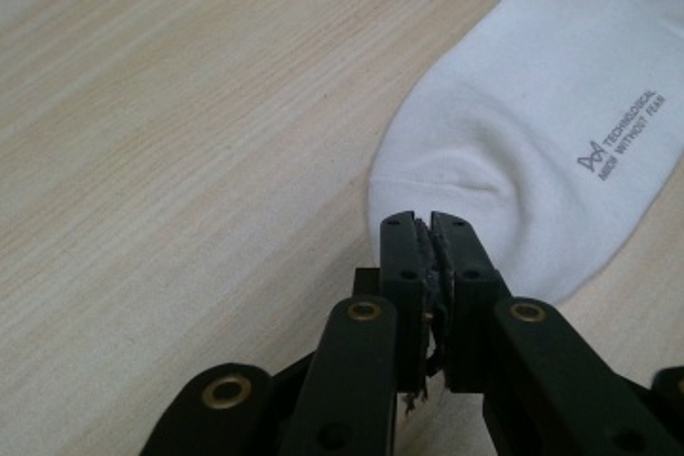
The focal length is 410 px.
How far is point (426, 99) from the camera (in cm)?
13.0
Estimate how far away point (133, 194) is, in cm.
11.6
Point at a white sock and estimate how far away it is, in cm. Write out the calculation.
Position in the image: (548, 118)
Edge pixels: (472, 31), (658, 188)
Span in the image = sqrt((658 - 472)**2 + (188 - 31)**2) = 243 px
Physical span ~ 8.1 cm
Depth = focal length * physical span / span in the image = 410 * 8.1 / 243 = 13.7 cm
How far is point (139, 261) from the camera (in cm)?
11.0
